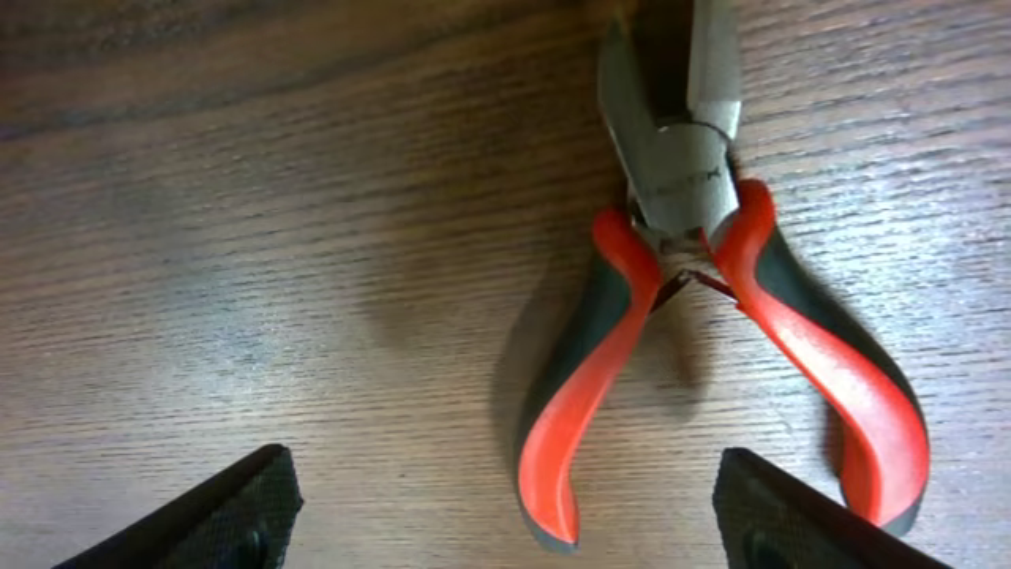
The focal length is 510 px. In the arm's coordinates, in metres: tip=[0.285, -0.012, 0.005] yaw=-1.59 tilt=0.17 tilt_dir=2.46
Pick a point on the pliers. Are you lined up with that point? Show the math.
Pliers: pixel (692, 198)
Where the gripper would land: (507, 419)
Offset right in the image ≈ 0.026 m
Offset up in the image ≈ 0.054 m
Image right, in the arm's axes = (cos(yaw), sin(yaw)) = (cos(-1.59), sin(-1.59)) = (-0.019, -1.000)
Image up, in the arm's axes = (-sin(yaw), cos(yaw)) = (1.000, -0.019)
Move = offset right × image right + offset up × image up = 0.026 × (-0.019, -1.000) + 0.054 × (1.000, -0.019) = (0.054, -0.027) m
Goal = tip + move = (0.285, -0.012) + (0.054, -0.027) = (0.339, -0.039) m
Length of the move = √(0.054² + (-0.027)²) = 0.060 m
Lined up (within 0.02 m)? 0.060 ≥ 0.02, so no
